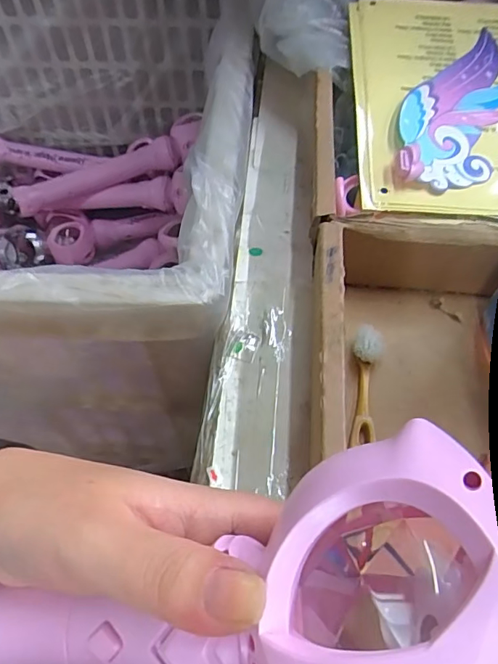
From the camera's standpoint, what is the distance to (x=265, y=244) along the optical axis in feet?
1.186

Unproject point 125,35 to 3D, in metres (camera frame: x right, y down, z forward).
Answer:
(-0.179, -0.428, 0.729)

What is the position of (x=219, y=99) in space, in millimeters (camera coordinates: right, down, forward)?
(-24, -192, 417)

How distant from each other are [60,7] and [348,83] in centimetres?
52.0

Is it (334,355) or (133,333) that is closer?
(334,355)

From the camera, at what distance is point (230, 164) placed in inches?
14.22

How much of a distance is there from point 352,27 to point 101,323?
30.7cm

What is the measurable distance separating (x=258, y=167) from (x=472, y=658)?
0.373 metres

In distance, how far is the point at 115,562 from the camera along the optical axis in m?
0.137

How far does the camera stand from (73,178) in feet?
2.596

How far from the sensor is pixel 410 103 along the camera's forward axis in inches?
14.18

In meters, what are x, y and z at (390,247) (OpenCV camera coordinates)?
(0.085, -0.051, 0.303)

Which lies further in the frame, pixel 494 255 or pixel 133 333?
pixel 133 333

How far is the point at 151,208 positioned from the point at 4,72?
302 mm

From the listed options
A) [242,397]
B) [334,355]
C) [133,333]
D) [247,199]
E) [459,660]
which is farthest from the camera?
[247,199]

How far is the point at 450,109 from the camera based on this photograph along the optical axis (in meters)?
0.365

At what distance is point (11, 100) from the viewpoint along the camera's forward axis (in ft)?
2.685

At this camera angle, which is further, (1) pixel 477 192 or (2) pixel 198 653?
(1) pixel 477 192

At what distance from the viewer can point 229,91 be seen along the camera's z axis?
42.0 centimetres

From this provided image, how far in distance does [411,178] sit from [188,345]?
18.7 centimetres

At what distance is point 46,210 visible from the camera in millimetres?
838

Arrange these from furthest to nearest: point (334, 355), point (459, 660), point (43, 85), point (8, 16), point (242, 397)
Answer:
1. point (43, 85)
2. point (8, 16)
3. point (242, 397)
4. point (334, 355)
5. point (459, 660)

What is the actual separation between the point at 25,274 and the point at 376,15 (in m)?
0.345
